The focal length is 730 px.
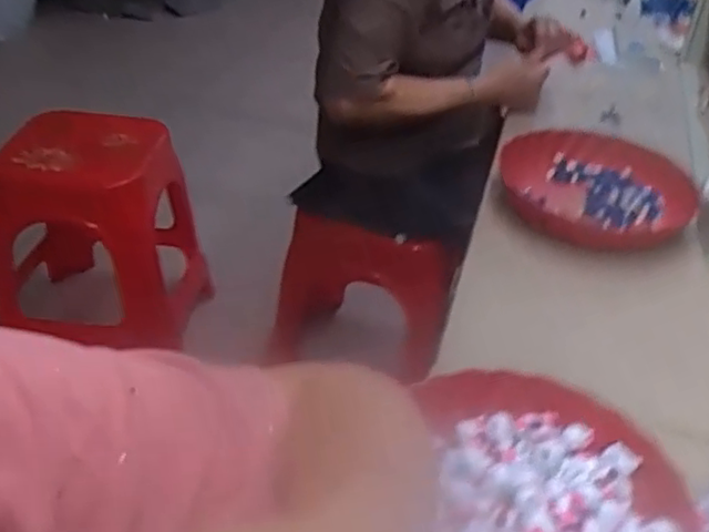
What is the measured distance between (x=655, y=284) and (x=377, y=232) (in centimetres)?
51.1

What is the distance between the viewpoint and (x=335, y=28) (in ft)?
3.527

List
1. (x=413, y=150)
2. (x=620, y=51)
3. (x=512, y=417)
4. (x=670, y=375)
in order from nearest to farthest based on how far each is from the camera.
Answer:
(x=512, y=417), (x=670, y=375), (x=413, y=150), (x=620, y=51)

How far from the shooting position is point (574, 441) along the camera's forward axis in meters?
0.579

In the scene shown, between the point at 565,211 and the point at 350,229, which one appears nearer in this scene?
the point at 565,211

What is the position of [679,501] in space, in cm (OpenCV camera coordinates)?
(25.4, 18.4, 56.1)

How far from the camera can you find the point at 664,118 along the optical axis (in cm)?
118.3

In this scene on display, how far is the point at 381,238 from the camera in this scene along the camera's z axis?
4.184 ft

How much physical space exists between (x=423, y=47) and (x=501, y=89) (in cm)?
13.6

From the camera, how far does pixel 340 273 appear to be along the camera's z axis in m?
1.302

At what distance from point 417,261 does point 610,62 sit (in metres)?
0.532

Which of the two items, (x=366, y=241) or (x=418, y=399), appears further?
(x=366, y=241)

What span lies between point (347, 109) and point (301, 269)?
370mm

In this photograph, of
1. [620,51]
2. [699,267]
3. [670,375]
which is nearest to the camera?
[699,267]

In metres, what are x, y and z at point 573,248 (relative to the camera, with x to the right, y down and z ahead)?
(0.270, -0.021, 0.891)

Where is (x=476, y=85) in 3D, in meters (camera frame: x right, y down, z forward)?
(0.187, -0.275, 1.105)

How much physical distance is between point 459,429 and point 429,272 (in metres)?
0.660

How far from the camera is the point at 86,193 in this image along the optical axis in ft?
4.552

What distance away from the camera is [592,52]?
1.377 m

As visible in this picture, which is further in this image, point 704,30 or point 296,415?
point 704,30

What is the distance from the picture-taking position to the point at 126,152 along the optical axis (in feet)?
4.933

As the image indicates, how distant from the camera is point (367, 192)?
4.231ft

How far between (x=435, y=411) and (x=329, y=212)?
0.718 m
